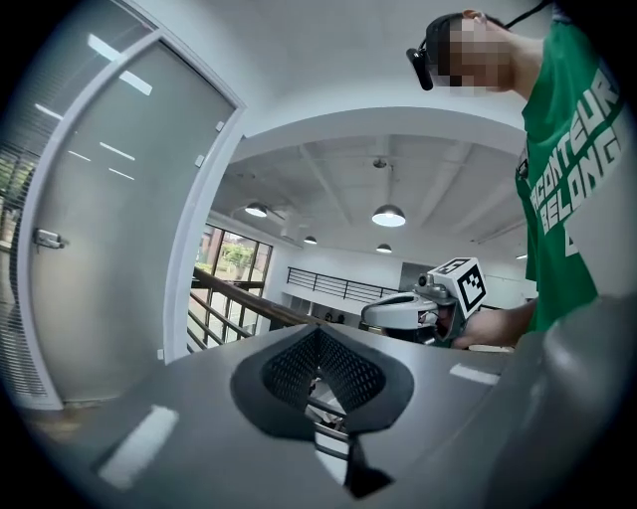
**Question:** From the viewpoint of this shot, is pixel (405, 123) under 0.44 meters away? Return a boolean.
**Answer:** false

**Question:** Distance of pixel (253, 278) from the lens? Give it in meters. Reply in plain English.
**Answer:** Estimated at 6.06 meters.

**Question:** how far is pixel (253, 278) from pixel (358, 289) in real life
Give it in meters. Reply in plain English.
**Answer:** roughly 4.60 meters

